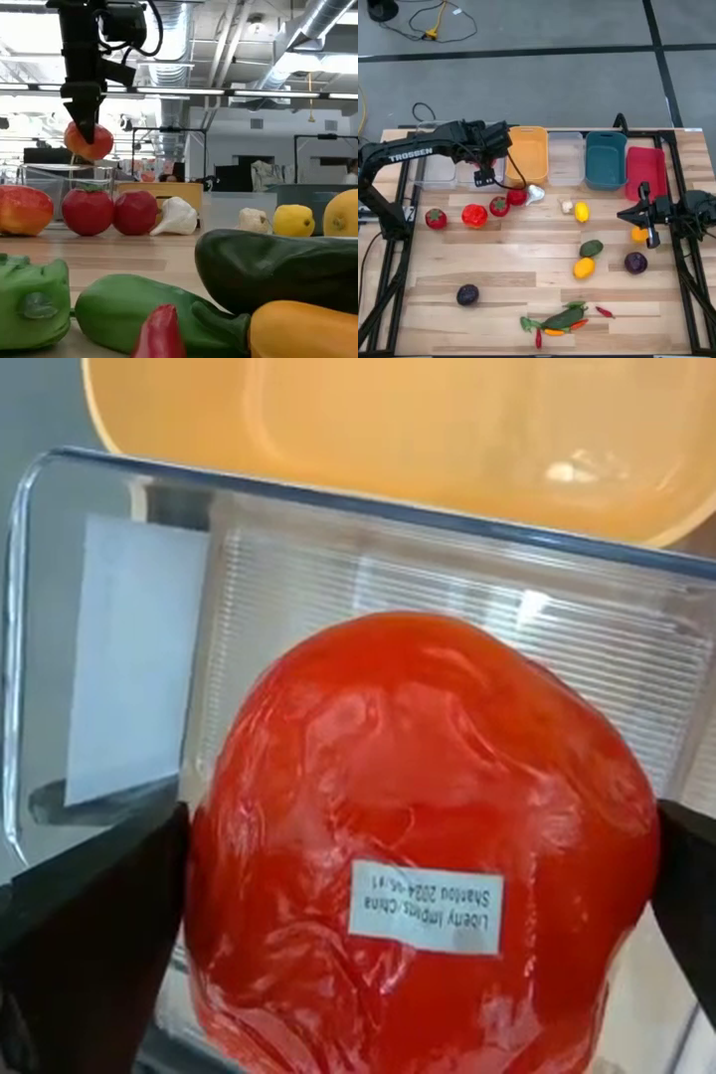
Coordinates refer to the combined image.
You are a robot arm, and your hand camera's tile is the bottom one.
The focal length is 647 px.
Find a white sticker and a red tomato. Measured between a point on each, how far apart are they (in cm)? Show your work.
White sticker: pixel (426, 905), depth ≈ 8.1 cm
Red tomato: pixel (420, 836), depth ≈ 8.2 cm
Difference across the image ≈ 0.9 cm
Depth difference = 8.2 - 8.1 = 0.1 cm
Total distance = √(difference across the image² + depth difference²) = √(0.9² + 0.1²) = 0.9 cm
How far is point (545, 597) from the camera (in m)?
0.24
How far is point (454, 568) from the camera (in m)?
0.25
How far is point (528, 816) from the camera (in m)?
0.08
